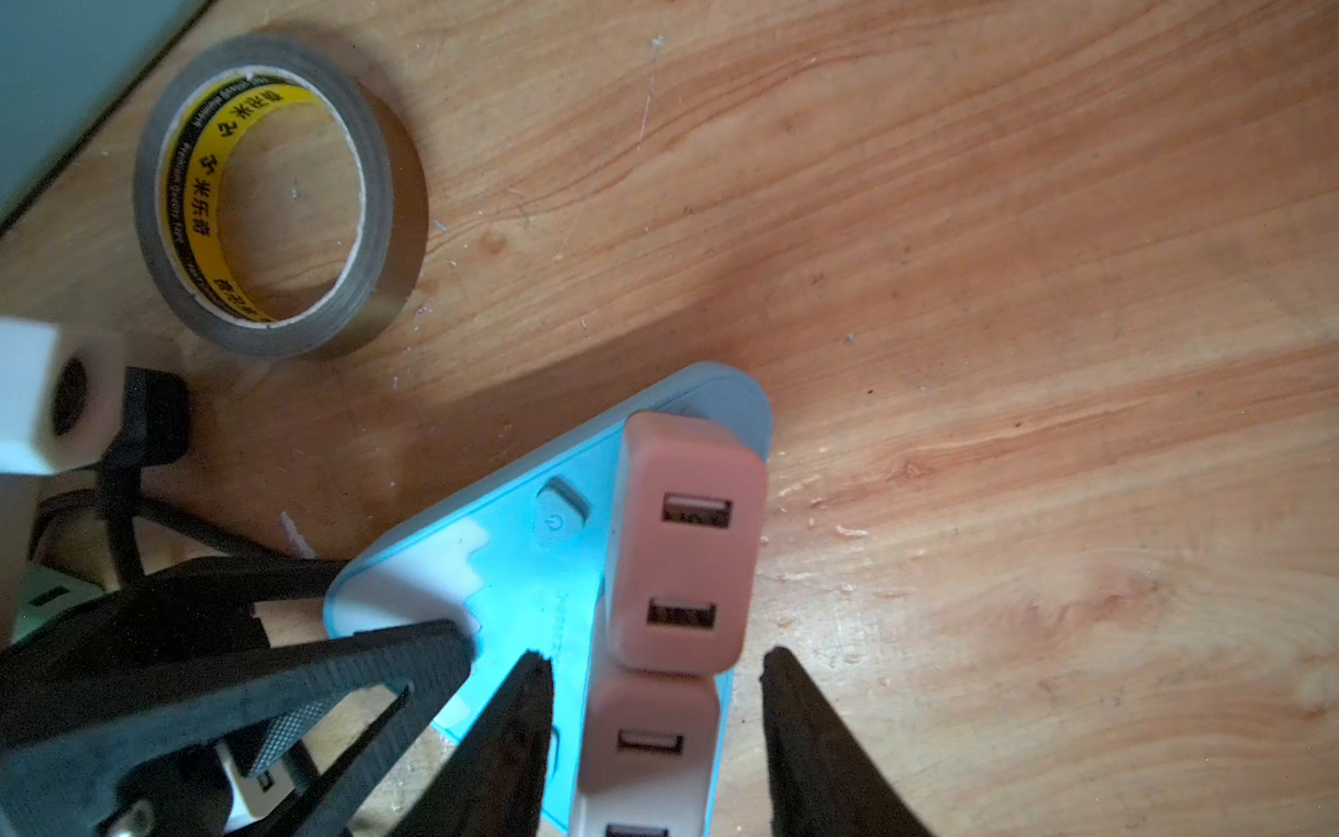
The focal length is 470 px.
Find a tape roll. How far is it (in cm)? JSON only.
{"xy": [258, 74], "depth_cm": 15.4}
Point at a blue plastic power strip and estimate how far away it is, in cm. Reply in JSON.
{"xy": [495, 562], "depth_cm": 12.6}
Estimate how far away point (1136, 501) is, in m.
0.144
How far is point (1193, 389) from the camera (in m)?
0.139
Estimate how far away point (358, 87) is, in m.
0.151
